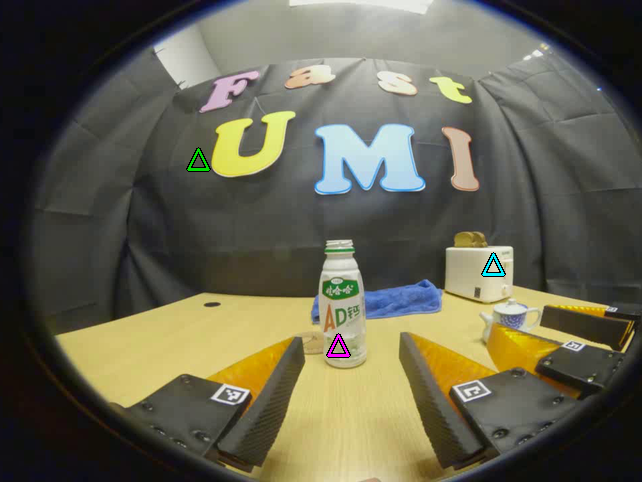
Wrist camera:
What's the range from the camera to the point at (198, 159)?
0.735 meters
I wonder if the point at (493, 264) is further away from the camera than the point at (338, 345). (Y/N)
Y
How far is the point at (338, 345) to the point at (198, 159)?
0.897 meters
